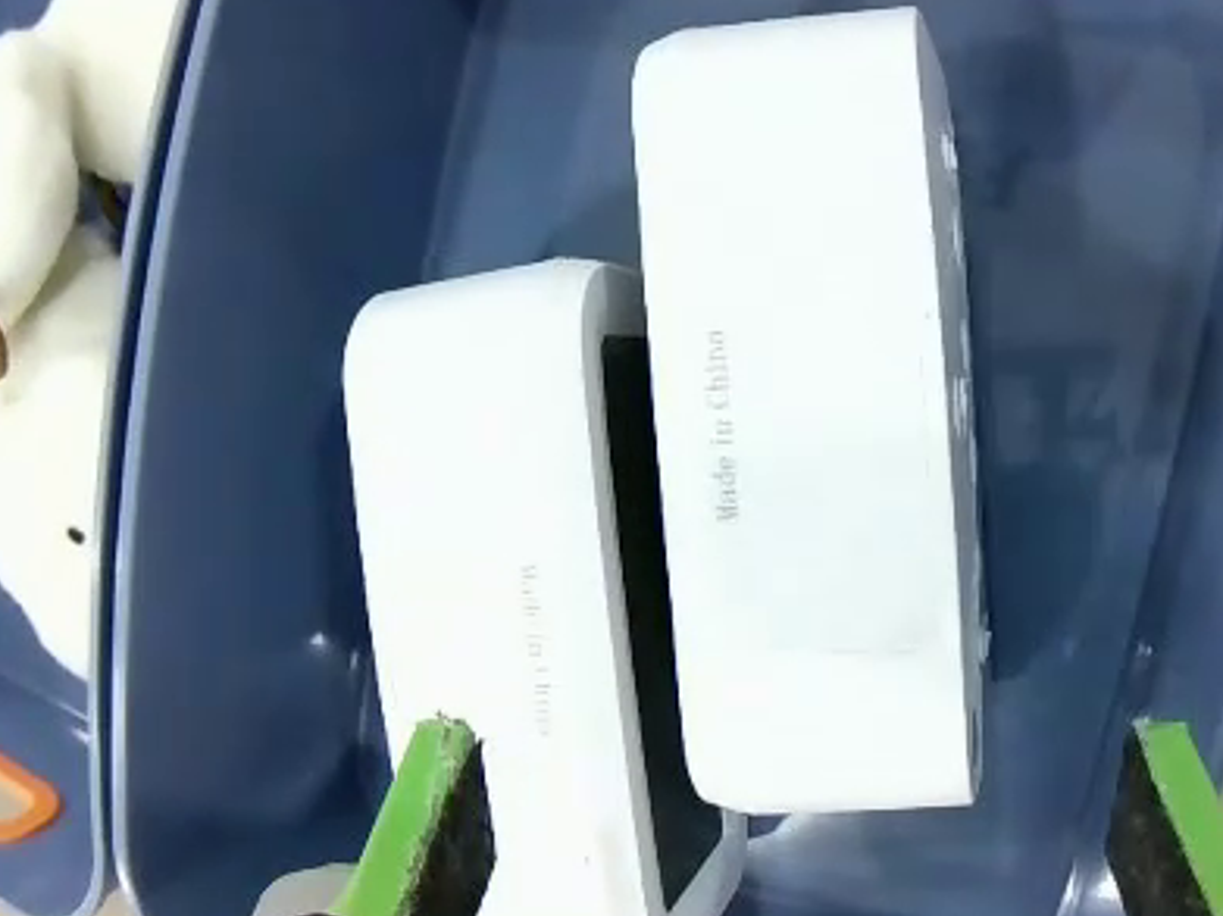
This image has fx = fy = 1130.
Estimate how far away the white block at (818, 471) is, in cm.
18.5
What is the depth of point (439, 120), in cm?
26.2
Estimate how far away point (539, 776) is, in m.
0.190
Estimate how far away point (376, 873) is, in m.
0.104
